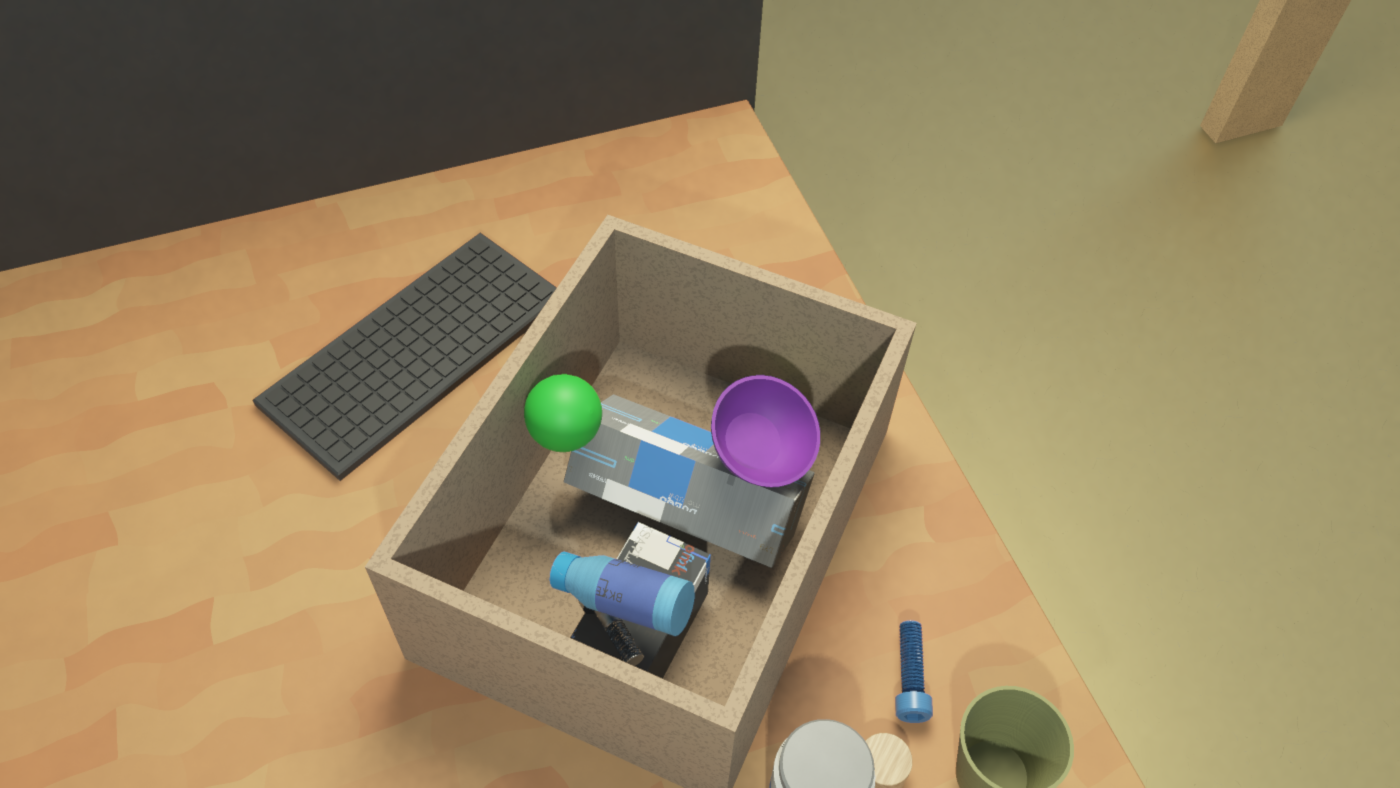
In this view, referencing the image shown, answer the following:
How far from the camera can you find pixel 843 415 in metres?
1.164

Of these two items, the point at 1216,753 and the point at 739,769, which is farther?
the point at 1216,753

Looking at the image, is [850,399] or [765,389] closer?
[765,389]

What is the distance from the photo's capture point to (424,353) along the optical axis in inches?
47.32

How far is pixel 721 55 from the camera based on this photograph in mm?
1387

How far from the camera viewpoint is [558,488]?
112.7 centimetres

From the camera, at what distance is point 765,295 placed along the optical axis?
1.076 metres

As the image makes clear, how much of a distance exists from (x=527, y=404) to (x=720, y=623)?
0.256 metres

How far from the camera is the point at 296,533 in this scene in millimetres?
1096

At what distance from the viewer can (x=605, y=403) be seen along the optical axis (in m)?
1.099

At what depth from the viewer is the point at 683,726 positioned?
2.821 ft

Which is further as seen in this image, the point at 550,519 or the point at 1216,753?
the point at 1216,753

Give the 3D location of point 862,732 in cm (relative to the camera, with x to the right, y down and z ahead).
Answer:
(13.6, 28.3, 100.1)

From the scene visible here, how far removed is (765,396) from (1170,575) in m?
1.056

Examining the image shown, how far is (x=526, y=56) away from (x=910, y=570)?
678 millimetres

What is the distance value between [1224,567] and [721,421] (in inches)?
45.22

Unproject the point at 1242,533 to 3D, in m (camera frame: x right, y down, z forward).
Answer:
(0.849, 0.218, 1.873)

